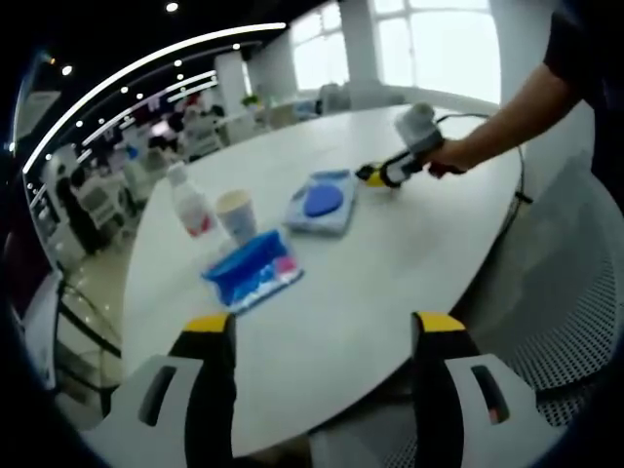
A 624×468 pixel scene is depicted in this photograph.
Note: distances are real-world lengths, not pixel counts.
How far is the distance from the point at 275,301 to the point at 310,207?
0.198 meters

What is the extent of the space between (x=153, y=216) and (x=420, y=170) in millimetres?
752

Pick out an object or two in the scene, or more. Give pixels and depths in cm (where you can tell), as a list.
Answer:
- blue packet [253, 270]: 27.7 cm
- mesh chair [557, 293]

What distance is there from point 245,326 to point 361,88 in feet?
5.749

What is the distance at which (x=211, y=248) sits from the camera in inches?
14.03

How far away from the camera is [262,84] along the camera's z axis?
4.513 metres

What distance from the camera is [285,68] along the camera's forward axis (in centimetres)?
365.2

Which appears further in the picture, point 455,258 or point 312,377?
point 455,258

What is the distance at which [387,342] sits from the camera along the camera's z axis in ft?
0.635

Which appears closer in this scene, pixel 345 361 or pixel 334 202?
pixel 345 361

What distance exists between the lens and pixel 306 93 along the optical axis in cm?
367.4

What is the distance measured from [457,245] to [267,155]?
0.688m

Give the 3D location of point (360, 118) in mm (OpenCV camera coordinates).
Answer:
(236, -668, 1101)

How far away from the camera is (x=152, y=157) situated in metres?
1.607

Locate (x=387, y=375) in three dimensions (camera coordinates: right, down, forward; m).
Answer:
(0.068, 0.148, 0.164)

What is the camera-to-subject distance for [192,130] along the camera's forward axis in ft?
7.581

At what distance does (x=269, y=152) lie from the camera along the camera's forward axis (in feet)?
2.465
